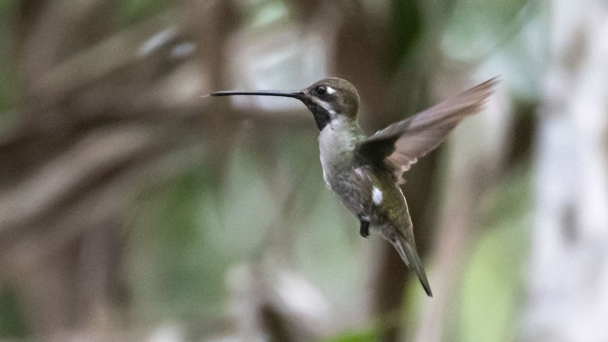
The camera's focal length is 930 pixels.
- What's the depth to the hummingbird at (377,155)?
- 34.4 centimeters
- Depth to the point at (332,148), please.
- 35.2 centimeters
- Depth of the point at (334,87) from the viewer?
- 33.2 centimeters
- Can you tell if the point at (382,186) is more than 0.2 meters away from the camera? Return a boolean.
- true
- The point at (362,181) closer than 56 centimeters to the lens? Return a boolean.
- true
